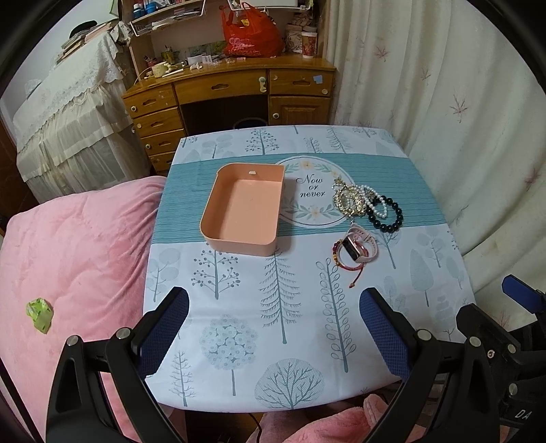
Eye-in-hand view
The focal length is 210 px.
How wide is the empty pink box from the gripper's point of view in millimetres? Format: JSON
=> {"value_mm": 137}
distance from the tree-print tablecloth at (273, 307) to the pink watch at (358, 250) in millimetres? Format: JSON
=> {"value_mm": 166}
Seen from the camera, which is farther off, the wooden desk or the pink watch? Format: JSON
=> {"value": "wooden desk"}
